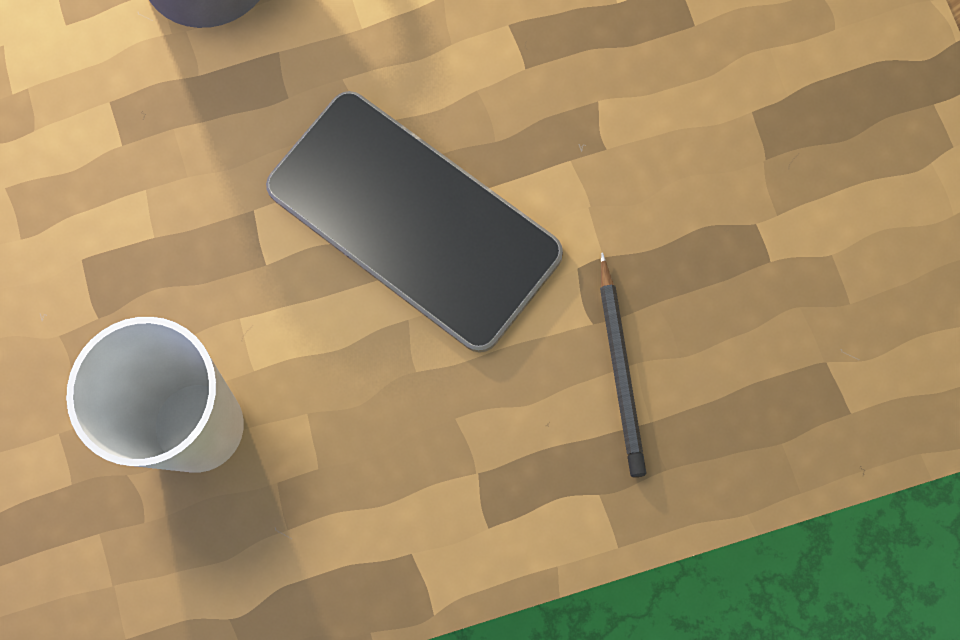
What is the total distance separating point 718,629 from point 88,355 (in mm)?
865

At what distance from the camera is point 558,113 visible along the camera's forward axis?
764mm

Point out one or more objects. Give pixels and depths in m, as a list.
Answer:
- cup [153,398]: 0.725 m

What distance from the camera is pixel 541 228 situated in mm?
742

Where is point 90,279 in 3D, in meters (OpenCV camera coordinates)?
(-0.208, -0.022, 0.761)

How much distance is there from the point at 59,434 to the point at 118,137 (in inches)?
6.51

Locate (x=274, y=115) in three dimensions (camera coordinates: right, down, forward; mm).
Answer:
(-112, -111, 776)

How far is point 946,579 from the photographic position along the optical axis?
4.453ft

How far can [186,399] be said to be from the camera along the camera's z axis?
73.7cm

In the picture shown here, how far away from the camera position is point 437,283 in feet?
2.421

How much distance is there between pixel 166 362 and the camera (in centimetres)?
70.2

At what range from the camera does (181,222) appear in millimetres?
765

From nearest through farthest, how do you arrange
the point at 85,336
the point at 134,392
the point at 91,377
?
the point at 91,377 → the point at 134,392 → the point at 85,336

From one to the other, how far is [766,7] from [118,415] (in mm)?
402

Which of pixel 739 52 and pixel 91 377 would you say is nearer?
pixel 91 377

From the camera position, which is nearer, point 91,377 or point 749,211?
point 91,377

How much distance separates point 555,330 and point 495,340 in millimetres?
32

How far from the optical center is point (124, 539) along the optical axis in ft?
2.383
